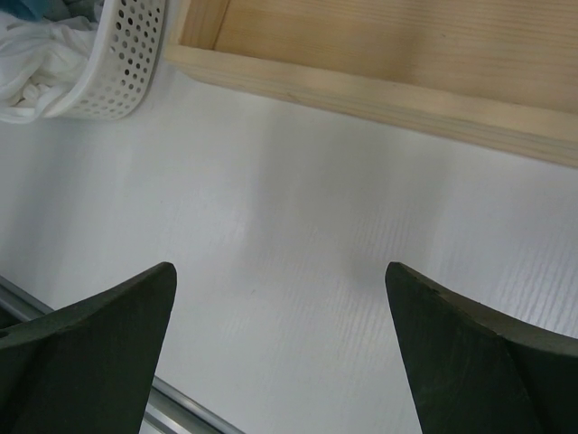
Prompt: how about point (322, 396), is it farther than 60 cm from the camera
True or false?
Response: false

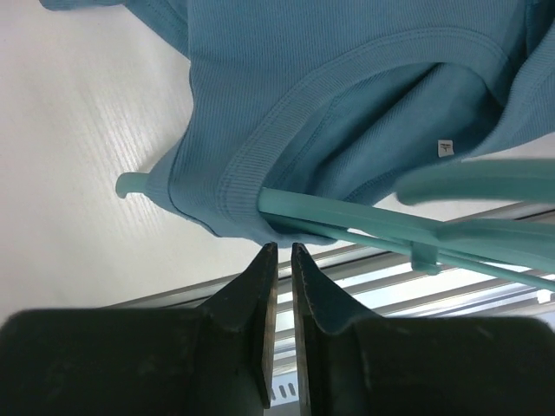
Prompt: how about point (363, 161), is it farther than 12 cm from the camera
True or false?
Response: true

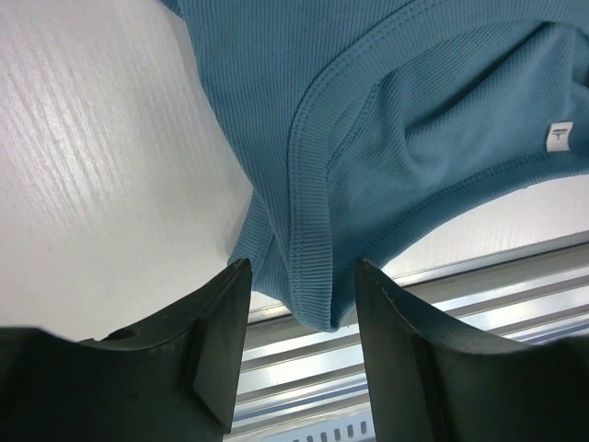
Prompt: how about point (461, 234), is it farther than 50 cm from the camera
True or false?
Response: false

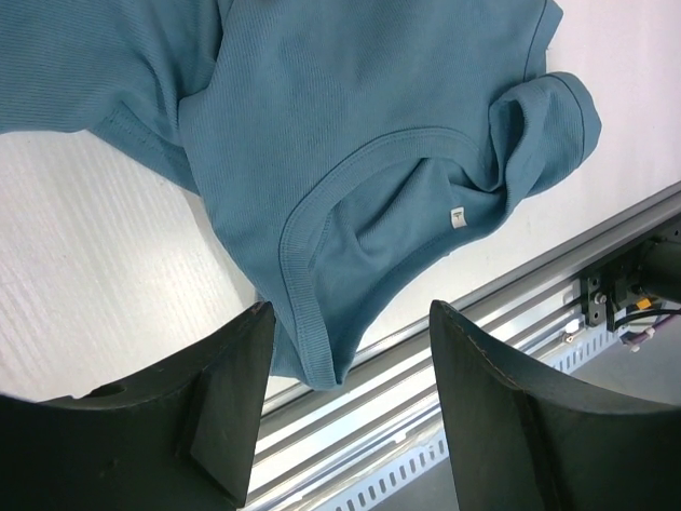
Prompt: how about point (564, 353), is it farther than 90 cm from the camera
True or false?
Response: false

